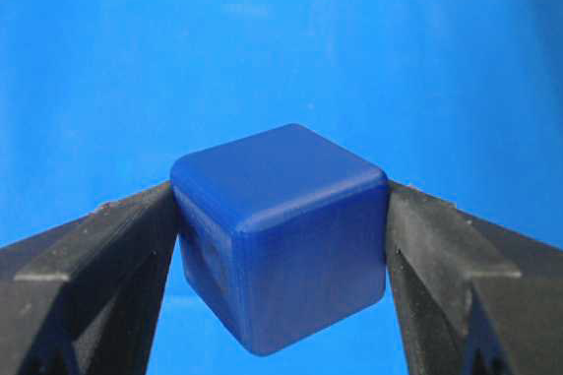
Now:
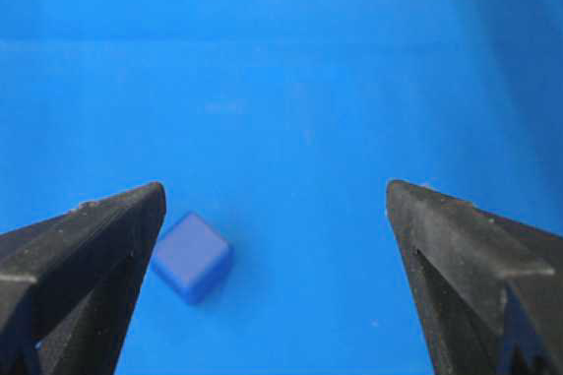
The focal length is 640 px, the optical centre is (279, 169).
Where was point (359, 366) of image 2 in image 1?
hidden
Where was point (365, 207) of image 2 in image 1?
[380, 122]
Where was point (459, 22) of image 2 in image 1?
out of view
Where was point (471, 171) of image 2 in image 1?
[487, 97]
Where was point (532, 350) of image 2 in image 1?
on the gripper
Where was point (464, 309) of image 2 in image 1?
on the gripper
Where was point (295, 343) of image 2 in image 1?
hidden
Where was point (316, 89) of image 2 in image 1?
out of view
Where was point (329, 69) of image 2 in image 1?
out of view
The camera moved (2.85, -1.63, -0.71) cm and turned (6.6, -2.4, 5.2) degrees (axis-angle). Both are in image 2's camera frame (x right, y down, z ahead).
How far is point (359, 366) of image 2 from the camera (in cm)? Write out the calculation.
In image 1: hidden, so can't triangulate
Depth ~ 42.1 cm
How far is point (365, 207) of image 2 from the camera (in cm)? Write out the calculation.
In image 1: (380, 122)
Lens distortion: small
With the camera's turn undone = (380, 122) rotated by (-6.6, 2.4, -5.2) degrees = (406, 185)
Disparity in x = 406 - 365 = 41 px
Pixels from centre = 406 - 279 = 127 px
Depth = (focal length * move right - pixels from centre * move ahead) / disparity = (640 * 2.85 - 127 * (-0.71)) / 41 = (1824 - (-90.17)) / 41 = 1914.17 / 41 = 46.7 cm
